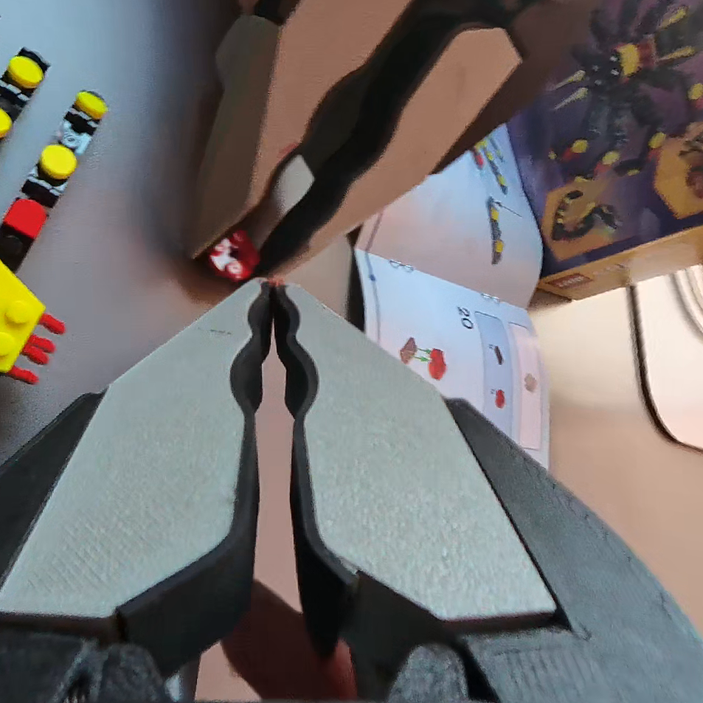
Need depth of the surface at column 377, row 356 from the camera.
It's 108 mm away.
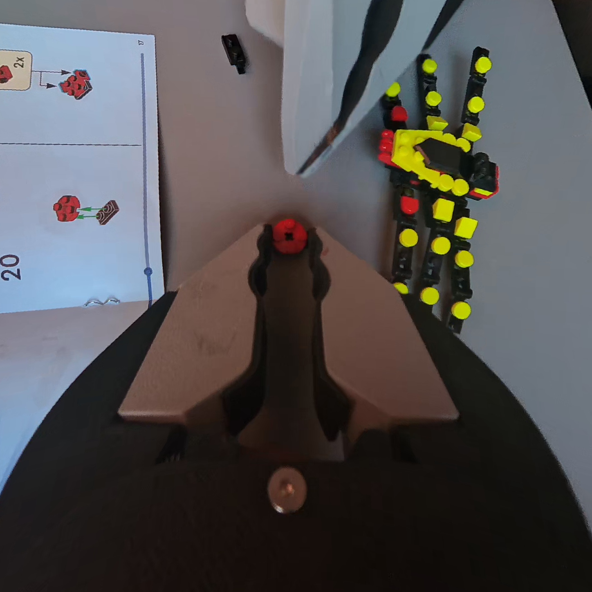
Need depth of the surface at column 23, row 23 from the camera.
It's 137 mm away.
